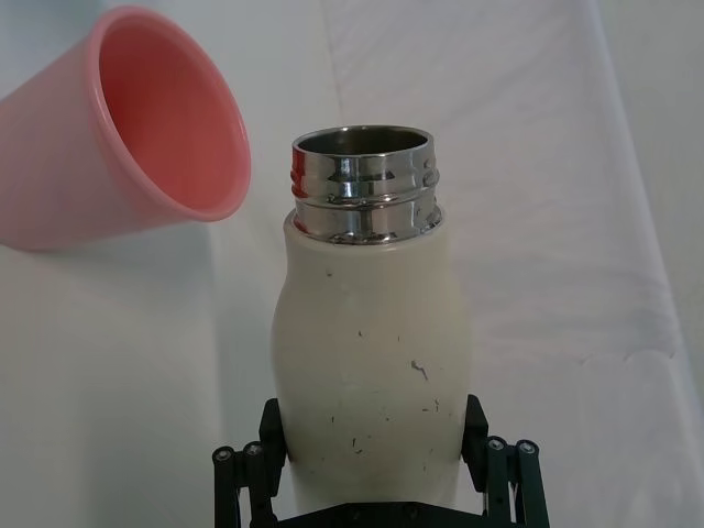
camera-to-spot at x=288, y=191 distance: 38 cm
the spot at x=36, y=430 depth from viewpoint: 15 cm
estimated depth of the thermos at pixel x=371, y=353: 12 cm
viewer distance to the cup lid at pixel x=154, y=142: 18 cm
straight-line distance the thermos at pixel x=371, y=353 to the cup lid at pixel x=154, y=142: 13 cm
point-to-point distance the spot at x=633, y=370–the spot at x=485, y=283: 16 cm
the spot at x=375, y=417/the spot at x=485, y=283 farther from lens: the spot at x=485, y=283
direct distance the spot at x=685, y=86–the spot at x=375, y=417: 58 cm
